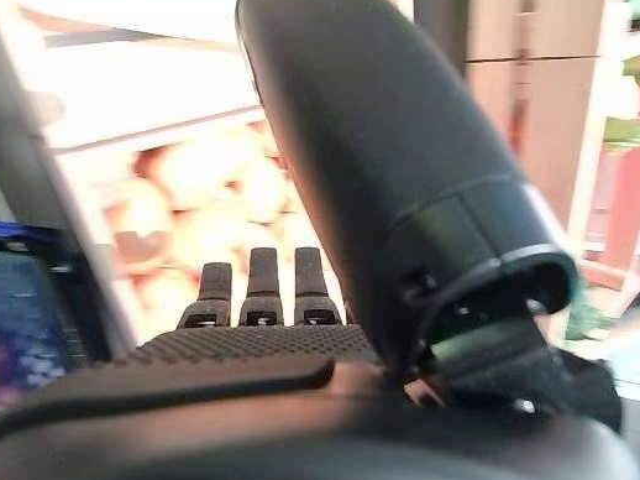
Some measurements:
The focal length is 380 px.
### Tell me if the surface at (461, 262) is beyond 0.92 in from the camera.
yes

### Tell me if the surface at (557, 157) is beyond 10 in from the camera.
yes

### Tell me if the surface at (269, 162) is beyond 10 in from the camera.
yes

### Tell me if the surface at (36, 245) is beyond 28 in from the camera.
no

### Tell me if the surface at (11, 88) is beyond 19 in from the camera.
no

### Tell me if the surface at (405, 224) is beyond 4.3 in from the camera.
no

